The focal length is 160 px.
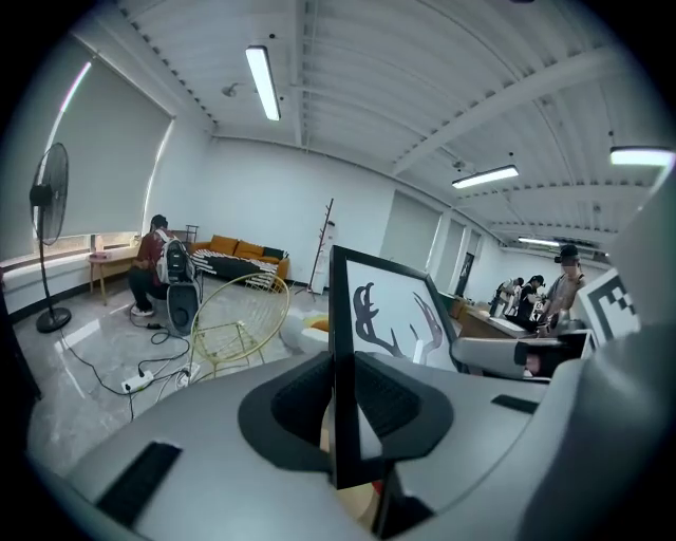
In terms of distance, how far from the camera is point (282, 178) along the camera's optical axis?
275.9cm

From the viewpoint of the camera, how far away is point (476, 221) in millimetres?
3489

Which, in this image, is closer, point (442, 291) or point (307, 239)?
point (307, 239)

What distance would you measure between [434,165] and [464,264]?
305.6 centimetres

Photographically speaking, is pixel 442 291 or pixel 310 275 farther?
pixel 442 291

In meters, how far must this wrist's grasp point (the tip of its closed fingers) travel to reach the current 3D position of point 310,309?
2.262

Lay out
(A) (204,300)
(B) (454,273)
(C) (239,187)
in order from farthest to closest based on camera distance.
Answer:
(B) (454,273)
(C) (239,187)
(A) (204,300)

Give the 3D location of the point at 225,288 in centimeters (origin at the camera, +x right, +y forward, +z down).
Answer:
(-176.2, 212.1, 27.1)

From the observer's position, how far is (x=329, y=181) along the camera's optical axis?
291.9cm

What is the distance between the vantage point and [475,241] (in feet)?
12.788

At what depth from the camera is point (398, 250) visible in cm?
350.0

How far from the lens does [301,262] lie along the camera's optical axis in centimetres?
313.3

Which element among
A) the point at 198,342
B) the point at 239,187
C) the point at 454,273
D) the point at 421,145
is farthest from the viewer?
the point at 454,273

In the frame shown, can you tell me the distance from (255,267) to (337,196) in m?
2.042

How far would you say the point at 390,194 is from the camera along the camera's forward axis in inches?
125.39

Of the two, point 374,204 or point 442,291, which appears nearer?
point 374,204

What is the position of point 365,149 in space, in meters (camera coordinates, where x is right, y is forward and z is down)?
(0.462, 2.560, -2.286)

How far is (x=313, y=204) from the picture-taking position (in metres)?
2.958

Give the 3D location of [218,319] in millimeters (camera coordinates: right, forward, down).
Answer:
(-1292, 1400, 509)

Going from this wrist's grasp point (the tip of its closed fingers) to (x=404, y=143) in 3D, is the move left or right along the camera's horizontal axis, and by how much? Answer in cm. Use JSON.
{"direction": "right", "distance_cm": 99.7}

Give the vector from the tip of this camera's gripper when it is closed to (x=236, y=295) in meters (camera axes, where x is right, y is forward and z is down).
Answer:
(-1.517, 1.934, 0.293)

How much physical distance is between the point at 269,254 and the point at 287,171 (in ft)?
5.446

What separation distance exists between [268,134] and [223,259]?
253.1cm

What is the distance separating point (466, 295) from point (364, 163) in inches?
178.26

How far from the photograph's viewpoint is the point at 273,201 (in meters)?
2.812

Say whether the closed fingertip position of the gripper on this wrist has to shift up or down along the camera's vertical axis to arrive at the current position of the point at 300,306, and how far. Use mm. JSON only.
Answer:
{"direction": "down", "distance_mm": 468}

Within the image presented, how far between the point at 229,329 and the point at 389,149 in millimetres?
3501
